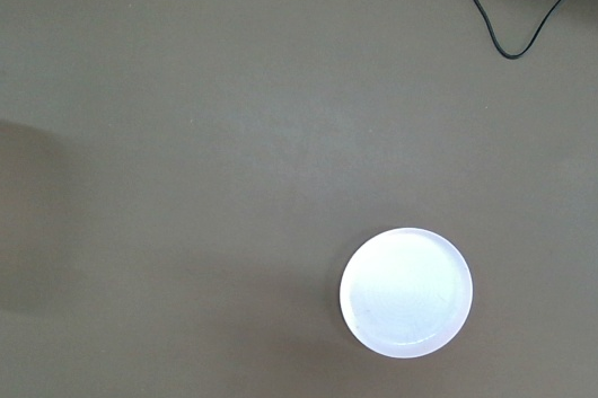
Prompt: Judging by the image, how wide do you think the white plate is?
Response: 183 mm

